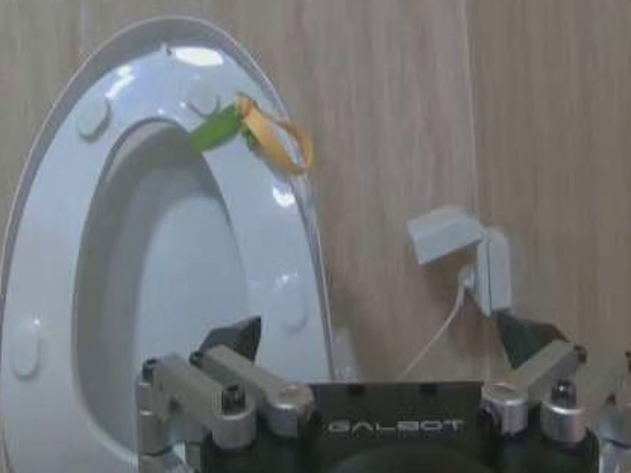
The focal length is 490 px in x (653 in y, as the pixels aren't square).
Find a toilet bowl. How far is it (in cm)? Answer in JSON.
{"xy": [143, 241], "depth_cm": 63.9}
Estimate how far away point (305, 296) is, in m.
0.55
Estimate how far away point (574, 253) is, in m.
0.59
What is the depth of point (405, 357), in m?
0.96
